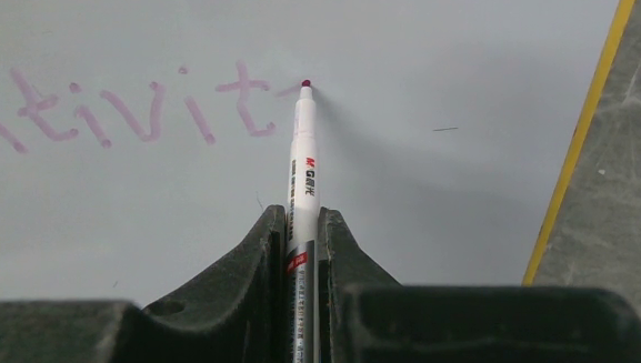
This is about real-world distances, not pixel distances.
- Give me the direct distance from point (300,254) to point (303,273).
- 0.7 centimeters
- What's the distance to point (526,239) from the camera position?
- 26.2 centimeters
- What distance is there between point (39,275) and point (138,56)?
- 13.4 centimeters
- farther from camera: point (468,64) or point (303,273)?
- point (468,64)
